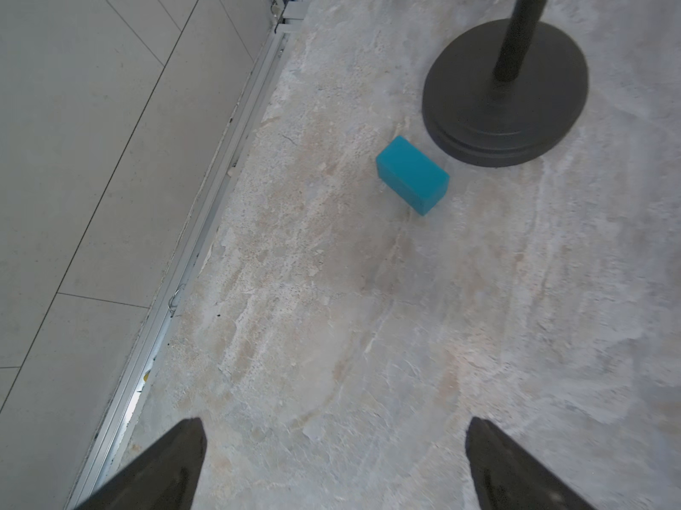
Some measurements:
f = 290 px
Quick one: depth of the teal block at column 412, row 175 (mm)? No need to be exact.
204mm
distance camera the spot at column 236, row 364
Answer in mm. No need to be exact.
223mm
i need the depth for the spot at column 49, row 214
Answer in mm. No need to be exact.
211mm
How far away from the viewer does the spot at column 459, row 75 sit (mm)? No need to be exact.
222mm
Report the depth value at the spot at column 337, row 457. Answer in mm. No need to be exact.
189mm
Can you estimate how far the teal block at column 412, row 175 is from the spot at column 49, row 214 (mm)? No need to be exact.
267mm
